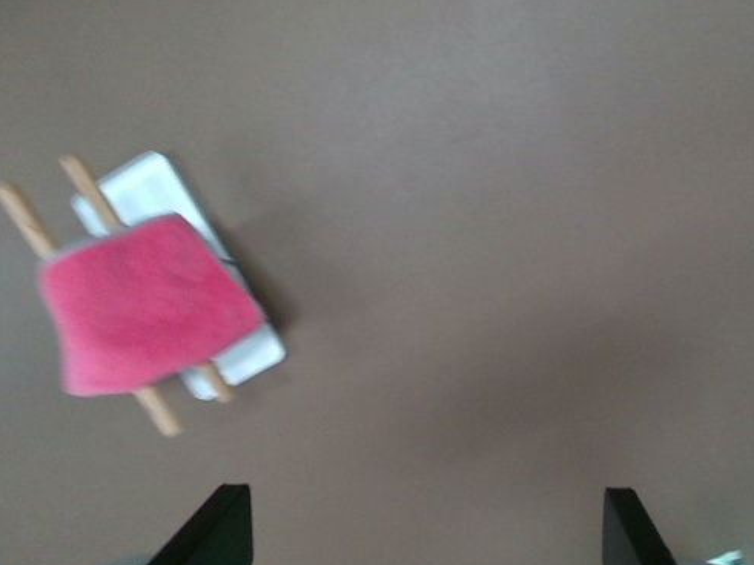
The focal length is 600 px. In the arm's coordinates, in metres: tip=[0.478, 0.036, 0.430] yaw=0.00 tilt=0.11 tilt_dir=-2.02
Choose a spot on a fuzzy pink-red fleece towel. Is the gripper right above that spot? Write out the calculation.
Fuzzy pink-red fleece towel: pixel (145, 303)
Going straight down, the gripper lands at: (478, 252)
Offset right in the image: about -0.274 m
Offset up in the image: about -0.019 m
Image right, in the arm's axes = (cos(yaw), sin(yaw)) = (cos(0.00), sin(0.00)) = (1.000, 0.000)
Image up, in the arm's axes = (-sin(yaw), cos(yaw)) = (0.000, 1.000)
Move = offset right * image right + offset up * image up = -0.274 * (1.000, 0.000) + (-0.019) * (0.000, 1.000) = (-0.274, -0.019) m
Target = tip + move = (0.478, 0.036) + (-0.274, -0.019) = (0.204, 0.017) m
Distance to move = sqrt((-0.274)^2 + (-0.019)^2) = 0.275 m
Lined up (within 0.02 m)? 0.275 >= 0.02, so no
